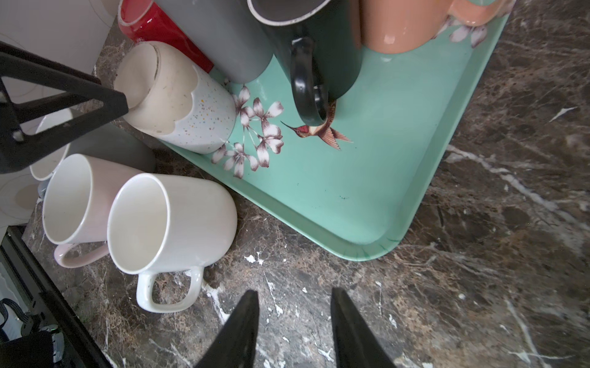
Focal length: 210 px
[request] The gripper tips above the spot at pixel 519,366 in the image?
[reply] Yes.
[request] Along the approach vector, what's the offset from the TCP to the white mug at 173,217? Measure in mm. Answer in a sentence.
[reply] The forward distance from the fingertips along the gripper's axis to the white mug at 173,217 is 76 mm.
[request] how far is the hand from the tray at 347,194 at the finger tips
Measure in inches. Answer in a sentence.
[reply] From the fingertips, the distance to the tray at 347,194 comes to 4.9 in.
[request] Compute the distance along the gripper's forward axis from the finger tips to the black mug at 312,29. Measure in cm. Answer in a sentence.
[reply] Moving straight along its axis, the tool tip reaches the level of the black mug at 312,29 after 10.8 cm.
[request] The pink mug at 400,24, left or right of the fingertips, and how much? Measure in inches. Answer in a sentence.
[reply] To line the gripper up with the pink mug at 400,24, it needs to move 3.9 in to the right.
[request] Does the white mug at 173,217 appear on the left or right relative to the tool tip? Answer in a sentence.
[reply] Measured against the claw, the white mug at 173,217 lies left.
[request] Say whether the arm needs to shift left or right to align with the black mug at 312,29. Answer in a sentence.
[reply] To reach the black mug at 312,29, the hand has to go right.
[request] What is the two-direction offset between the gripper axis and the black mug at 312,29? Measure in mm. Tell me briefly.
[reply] It's 14 mm to the right and 111 mm up.
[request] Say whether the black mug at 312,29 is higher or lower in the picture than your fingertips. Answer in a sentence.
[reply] In the picture, the black mug at 312,29 appears higher than the fingertips.
